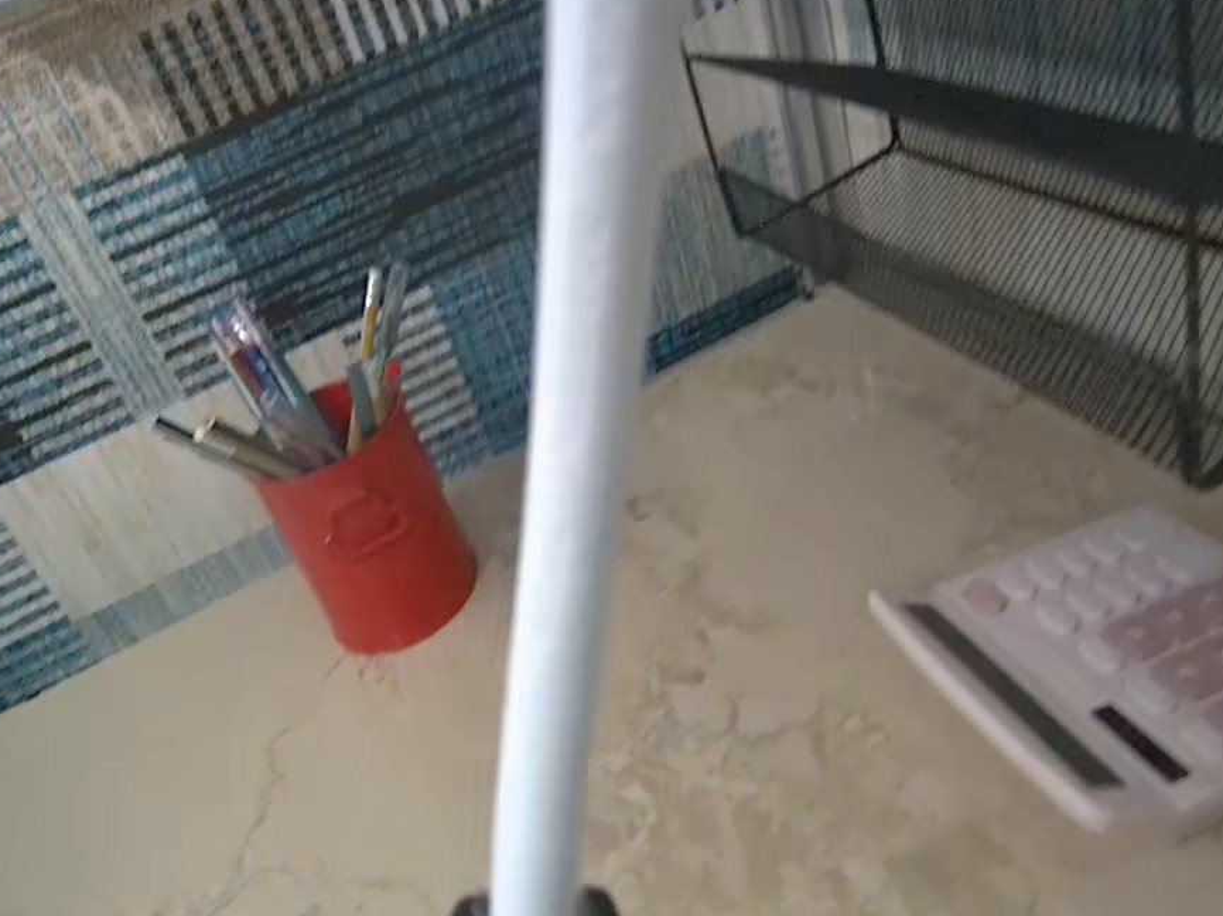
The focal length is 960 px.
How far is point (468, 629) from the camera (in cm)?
52.4
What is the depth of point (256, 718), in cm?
52.7
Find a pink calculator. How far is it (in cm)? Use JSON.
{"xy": [1131, 658], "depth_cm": 35.0}
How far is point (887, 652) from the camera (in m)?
0.419
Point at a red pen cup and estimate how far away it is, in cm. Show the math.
Location: (368, 522)
Opposite edges: (294, 559), (439, 486)
Size in the image = sqrt((439 - 294)^2 + (559 - 486)^2) = 162 px
True size: about 8.4 cm
Distance from the camera = focal length * true size / size in the image = 960 * 8.4 / 162 = 49.8 cm
